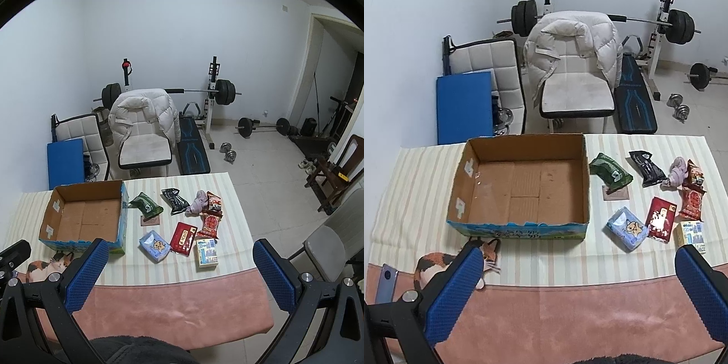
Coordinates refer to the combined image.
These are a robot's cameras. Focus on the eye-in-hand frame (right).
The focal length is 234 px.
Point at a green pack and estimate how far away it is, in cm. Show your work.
Position in the image: (610, 173)
Edges: (593, 158), (624, 187)
Size in the image = sqrt((624 - 593)^2 + (187 - 158)^2) = 42 px
Physical size ≈ 12.0 cm
Distance from the camera = focal length * physical size / size in the image = 234 * 12.0 / 42 = 66.9 cm
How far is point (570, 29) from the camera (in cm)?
116.5
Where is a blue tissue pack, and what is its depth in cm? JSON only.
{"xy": [627, 227], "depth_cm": 57.3}
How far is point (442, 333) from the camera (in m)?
0.069
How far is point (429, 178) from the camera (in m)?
0.647
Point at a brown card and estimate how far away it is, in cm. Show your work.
Position in the image: (616, 194)
Edges: (602, 193), (628, 193)
Size in the image = 628 - 602 = 26 px
Physical size ≈ 7.5 cm
Distance from the camera = focal length * physical size / size in the image = 234 * 7.5 / 26 = 67.5 cm
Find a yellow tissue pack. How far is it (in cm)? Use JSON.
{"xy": [691, 236], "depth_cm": 55.8}
